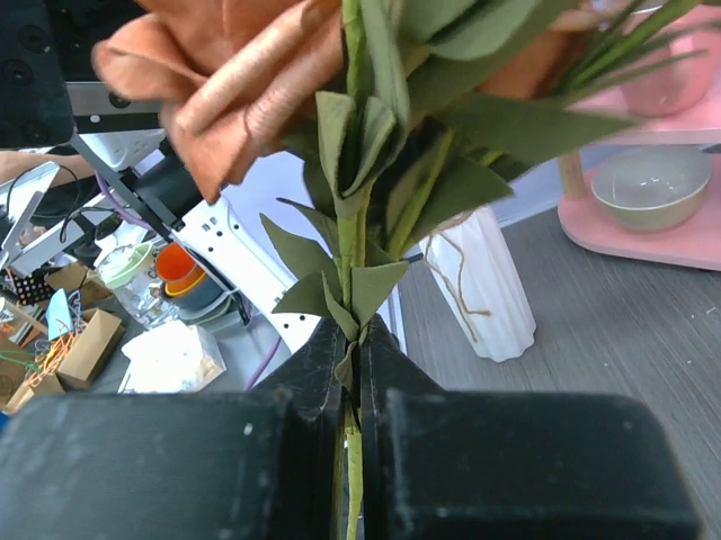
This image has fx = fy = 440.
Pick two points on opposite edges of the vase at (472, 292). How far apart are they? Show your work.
Real size ≈ 7.6 cm
Endpoints: (448, 302), (517, 275)
Size in the image = sqrt((517 - 448)^2 + (302 - 275)^2) = 74 px
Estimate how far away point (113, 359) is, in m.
2.442
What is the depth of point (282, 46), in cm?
9.2
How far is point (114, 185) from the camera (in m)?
0.422
